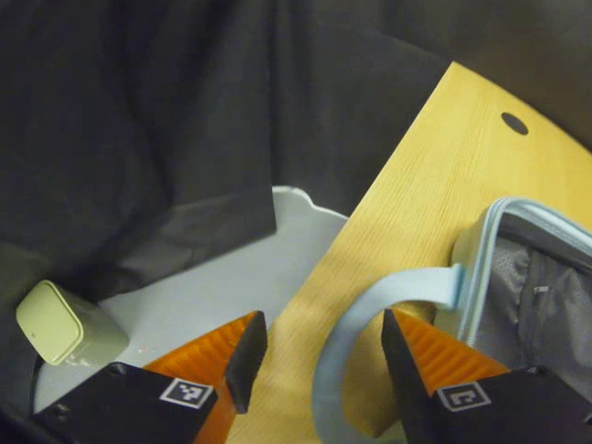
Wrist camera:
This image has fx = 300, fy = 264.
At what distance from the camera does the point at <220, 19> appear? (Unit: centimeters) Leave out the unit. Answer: 33.7
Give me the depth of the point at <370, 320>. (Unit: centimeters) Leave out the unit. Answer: 15.2
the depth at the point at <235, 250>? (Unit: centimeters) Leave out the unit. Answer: 75.6
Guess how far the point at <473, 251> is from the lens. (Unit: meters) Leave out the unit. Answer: 0.151
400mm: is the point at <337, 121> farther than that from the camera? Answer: Yep.
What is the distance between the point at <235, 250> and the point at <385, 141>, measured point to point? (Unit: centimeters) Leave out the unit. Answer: 48.9
